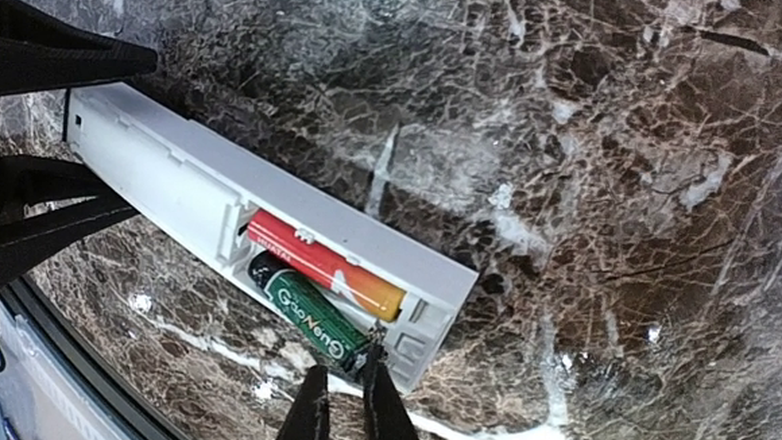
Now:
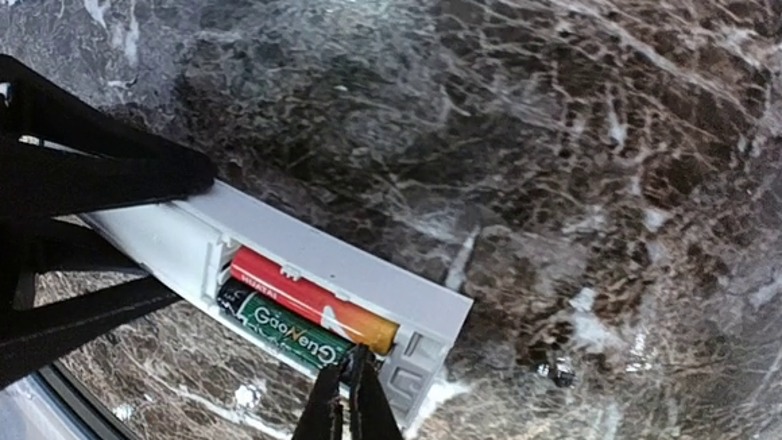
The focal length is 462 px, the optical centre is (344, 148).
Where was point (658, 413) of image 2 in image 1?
[597, 328]
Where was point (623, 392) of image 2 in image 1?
[555, 301]
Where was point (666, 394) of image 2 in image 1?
[602, 306]
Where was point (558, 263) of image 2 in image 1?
[473, 159]
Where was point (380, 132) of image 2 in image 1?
[311, 48]
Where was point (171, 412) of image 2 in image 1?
[151, 347]
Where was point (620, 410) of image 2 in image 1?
[555, 323]
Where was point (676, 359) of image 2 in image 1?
[607, 265]
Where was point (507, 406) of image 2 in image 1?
hidden
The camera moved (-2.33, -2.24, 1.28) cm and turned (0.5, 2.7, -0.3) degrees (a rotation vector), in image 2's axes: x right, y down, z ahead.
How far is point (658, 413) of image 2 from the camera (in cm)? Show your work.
In image 1: (597, 328)
Lens distortion: too large to triangulate
Estimated depth ≈ 8.6 cm
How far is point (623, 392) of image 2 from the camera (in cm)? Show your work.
In image 1: (555, 301)
Lens distortion: too large to triangulate
Estimated depth ≈ 9.0 cm
